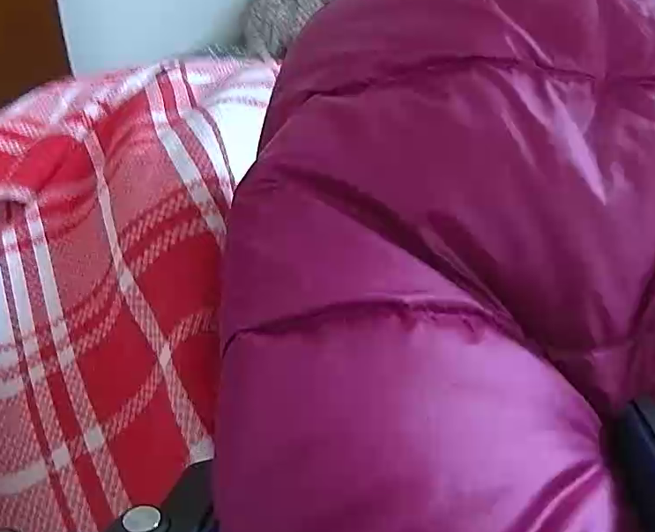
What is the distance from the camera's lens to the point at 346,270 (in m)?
0.090

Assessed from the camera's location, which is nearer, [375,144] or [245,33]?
[375,144]

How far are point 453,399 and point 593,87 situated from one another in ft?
0.234

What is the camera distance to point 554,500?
0.072m

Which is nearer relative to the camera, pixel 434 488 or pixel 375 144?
pixel 434 488

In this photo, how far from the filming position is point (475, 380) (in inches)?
3.22

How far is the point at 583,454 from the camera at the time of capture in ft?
0.266

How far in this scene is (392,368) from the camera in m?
0.081

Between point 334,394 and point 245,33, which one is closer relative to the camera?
point 334,394

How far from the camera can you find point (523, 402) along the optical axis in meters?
0.082

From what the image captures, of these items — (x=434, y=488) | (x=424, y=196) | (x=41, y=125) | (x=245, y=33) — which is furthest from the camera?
(x=245, y=33)

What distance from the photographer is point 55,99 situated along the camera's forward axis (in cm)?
22.2

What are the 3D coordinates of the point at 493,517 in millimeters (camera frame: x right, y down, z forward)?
(22, 37, 69)

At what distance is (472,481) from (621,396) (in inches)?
1.71

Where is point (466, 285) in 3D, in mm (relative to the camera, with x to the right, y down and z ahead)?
(24, 4, 92)

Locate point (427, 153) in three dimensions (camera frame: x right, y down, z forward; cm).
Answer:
(1.8, -2.0, 9.5)

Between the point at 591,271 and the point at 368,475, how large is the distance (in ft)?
0.184

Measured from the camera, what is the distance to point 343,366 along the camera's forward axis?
0.082 metres

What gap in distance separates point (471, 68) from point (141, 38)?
4.908 ft

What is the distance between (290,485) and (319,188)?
5.2 centimetres

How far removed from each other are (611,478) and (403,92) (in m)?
0.083

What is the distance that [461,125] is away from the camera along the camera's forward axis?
0.095m

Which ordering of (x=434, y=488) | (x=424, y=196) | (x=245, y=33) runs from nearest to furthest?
(x=434, y=488), (x=424, y=196), (x=245, y=33)
